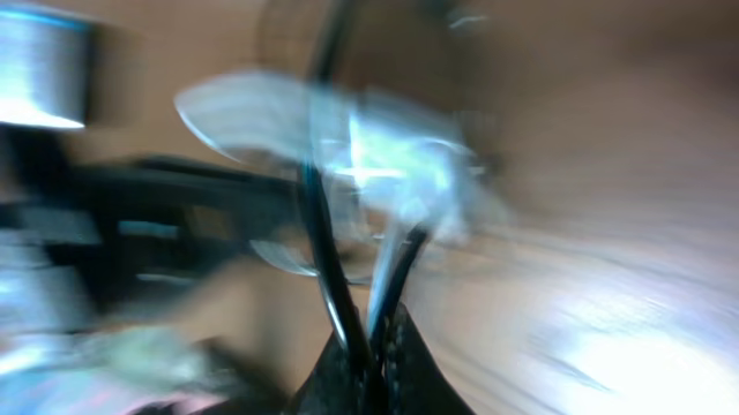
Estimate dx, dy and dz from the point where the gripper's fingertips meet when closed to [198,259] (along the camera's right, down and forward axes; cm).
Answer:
(-7.1, -1.2, 6.4)

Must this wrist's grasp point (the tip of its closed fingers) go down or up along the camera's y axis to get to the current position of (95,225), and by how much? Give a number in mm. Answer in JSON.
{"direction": "up", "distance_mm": 27}

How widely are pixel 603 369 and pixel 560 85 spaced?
0.147 m

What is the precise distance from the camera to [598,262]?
187mm

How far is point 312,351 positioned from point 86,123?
327 millimetres

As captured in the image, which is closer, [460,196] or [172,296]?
[172,296]

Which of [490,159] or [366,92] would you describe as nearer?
[490,159]

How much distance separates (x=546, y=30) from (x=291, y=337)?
15.29 inches

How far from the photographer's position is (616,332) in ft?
0.598

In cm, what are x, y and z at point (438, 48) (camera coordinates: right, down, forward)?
(4.9, -10.8, 25.6)

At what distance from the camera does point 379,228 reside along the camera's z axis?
31.1 cm

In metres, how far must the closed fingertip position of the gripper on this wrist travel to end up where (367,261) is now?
0.228

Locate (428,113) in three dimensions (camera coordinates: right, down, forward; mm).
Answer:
(45, -66, 266)

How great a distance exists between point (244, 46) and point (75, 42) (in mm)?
406

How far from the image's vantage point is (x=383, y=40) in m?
0.297

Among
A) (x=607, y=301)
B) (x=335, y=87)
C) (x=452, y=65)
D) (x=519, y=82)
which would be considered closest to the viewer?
(x=607, y=301)

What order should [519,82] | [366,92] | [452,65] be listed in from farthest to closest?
[366,92] > [452,65] > [519,82]

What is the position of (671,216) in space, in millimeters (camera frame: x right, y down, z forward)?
(135, 5, 164)

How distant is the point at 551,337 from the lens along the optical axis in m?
0.207

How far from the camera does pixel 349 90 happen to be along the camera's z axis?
1.093 feet

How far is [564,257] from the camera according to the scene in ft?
0.655

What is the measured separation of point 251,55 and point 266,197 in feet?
1.269

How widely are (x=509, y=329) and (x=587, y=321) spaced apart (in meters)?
0.046

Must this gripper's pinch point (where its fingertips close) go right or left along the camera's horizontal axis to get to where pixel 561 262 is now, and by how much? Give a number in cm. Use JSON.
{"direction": "right", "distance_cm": 10.6}

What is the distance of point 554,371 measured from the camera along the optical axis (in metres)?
0.206

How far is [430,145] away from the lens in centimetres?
26.6

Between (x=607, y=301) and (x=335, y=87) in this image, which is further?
(x=335, y=87)
